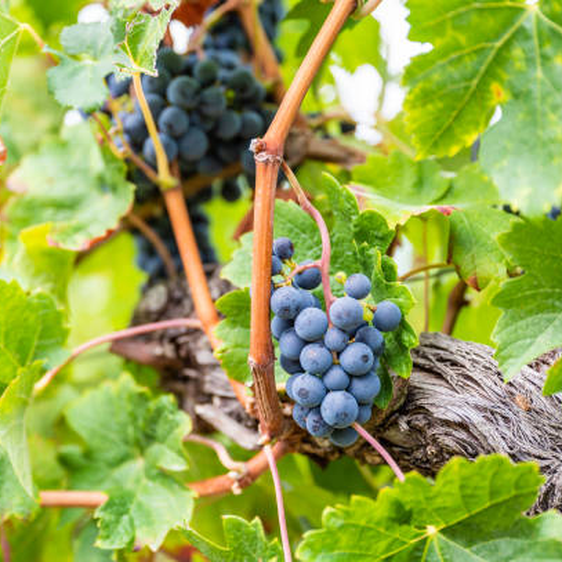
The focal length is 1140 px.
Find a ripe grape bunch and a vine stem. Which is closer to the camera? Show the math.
Ripe grape bunch: at (329, 348), depth ≈ 55.2 cm
Vine stem: at (113, 337), depth ≈ 72.3 cm
Compare the depths: 55.2 < 72.3
Closer: ripe grape bunch
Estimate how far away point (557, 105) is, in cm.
54.1
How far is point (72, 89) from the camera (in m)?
0.65
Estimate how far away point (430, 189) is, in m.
0.68
